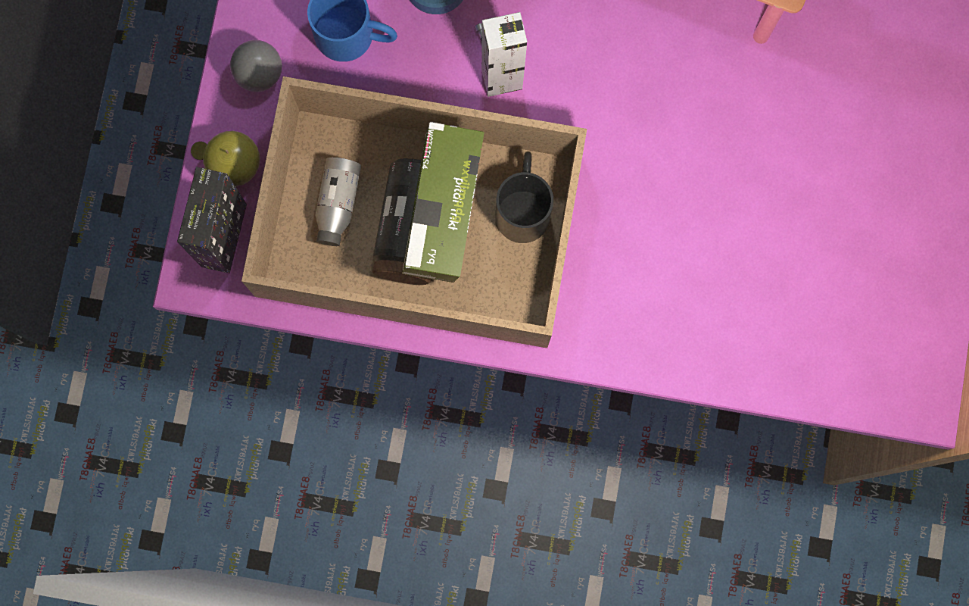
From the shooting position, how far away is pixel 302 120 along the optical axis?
210.2cm

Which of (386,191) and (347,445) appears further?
(347,445)

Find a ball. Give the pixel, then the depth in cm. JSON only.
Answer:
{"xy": [256, 65], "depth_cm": 204.9}

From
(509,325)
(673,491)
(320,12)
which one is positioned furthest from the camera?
(673,491)

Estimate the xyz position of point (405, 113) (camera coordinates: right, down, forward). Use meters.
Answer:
(-0.099, -0.238, 2.023)

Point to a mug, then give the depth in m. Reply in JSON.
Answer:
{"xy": [524, 205], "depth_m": 2.082}

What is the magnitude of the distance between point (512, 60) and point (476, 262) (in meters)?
0.266

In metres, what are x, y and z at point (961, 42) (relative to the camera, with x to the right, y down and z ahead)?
(0.629, -0.343, 2.126)

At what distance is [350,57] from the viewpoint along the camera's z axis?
2.106 metres

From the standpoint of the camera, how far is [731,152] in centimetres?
210.1

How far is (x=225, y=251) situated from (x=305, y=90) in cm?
22.4

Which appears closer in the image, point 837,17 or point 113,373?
point 837,17

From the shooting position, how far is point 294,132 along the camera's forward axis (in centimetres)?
209.2

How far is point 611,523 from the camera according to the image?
2800 millimetres

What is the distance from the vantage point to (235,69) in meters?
2.059

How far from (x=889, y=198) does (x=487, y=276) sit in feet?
1.741

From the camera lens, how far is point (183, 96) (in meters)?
2.914

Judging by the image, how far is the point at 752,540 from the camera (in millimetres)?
2797

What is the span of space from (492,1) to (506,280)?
37.5cm
